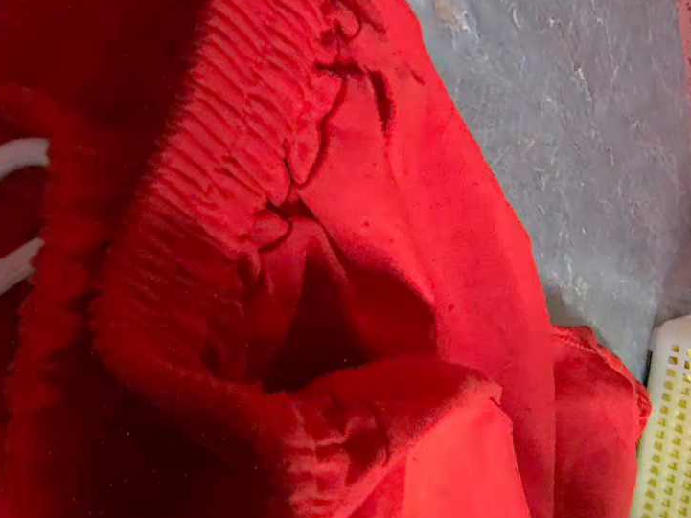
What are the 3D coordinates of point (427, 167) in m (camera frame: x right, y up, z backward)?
(0.025, 0.028, -0.211)

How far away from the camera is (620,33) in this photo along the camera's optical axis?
1.423 ft

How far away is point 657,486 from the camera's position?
62.5cm

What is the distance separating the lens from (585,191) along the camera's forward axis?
0.431 m

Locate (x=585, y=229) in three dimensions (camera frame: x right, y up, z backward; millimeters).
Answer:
(154, 20, -444)

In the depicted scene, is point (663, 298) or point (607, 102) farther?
point (663, 298)

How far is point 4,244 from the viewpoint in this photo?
11.5 centimetres

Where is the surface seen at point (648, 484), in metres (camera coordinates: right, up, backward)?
(0.268, -0.187, -0.630)

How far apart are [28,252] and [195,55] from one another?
1.82 inches

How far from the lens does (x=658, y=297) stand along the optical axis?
0.639 meters

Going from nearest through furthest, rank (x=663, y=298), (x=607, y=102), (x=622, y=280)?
(x=607, y=102) < (x=622, y=280) < (x=663, y=298)

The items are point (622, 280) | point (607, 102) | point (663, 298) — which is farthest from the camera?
point (663, 298)

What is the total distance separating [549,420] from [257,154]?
236mm

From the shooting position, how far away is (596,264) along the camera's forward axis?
47.5 cm

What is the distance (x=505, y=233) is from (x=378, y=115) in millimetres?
105

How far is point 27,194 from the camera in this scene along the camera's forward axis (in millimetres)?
115

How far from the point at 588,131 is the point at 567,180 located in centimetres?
3.8

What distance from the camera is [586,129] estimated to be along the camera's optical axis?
16.24 inches

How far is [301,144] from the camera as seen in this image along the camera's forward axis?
0.148 metres

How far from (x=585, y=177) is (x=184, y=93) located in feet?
1.193

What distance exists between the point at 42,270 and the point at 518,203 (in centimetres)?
28.8

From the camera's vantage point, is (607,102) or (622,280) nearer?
(607,102)
